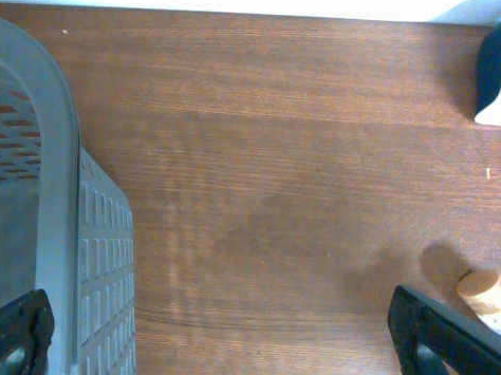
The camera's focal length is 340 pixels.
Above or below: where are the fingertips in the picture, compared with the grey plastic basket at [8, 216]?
below
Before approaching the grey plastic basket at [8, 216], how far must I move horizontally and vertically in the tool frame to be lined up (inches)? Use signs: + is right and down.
-10.6, 6.0
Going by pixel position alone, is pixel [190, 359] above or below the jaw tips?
below
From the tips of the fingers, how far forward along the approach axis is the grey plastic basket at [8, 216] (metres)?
0.297
